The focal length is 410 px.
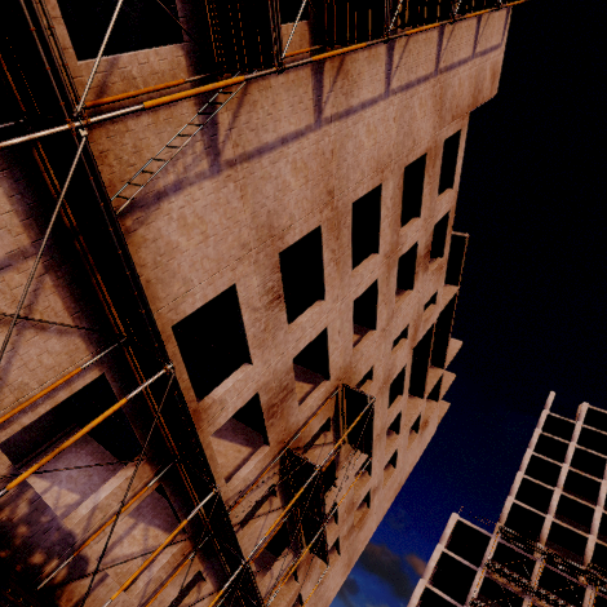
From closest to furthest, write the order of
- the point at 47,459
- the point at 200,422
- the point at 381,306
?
1. the point at 47,459
2. the point at 200,422
3. the point at 381,306

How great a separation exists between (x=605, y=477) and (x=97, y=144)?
6193 cm

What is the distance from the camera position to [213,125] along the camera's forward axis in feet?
29.6

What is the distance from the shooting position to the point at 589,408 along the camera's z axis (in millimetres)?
58600

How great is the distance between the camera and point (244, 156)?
393 inches

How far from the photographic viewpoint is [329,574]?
25.1 metres

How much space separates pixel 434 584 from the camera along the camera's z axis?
144ft

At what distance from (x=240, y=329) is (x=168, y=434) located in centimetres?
348

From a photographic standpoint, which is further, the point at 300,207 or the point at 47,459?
the point at 300,207

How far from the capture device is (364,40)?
1075 cm

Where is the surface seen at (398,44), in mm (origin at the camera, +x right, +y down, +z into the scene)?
(2965, -8163, 14335)

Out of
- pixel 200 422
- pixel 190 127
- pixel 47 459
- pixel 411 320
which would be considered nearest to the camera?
pixel 47 459

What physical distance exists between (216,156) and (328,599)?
29514mm

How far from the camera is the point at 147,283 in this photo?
28.1 feet

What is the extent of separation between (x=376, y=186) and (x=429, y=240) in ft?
23.2

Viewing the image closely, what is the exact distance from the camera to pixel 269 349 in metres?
12.9

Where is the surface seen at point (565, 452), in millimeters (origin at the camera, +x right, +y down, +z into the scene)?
(34183, 19814, 54704)

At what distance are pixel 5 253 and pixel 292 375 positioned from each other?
981cm

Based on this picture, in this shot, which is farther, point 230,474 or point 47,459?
point 230,474

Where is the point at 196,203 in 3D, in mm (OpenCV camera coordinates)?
(-2347, -2138, 9143)

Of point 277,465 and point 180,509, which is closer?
point 180,509

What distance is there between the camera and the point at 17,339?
263 inches

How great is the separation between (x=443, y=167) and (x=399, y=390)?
13.3 m
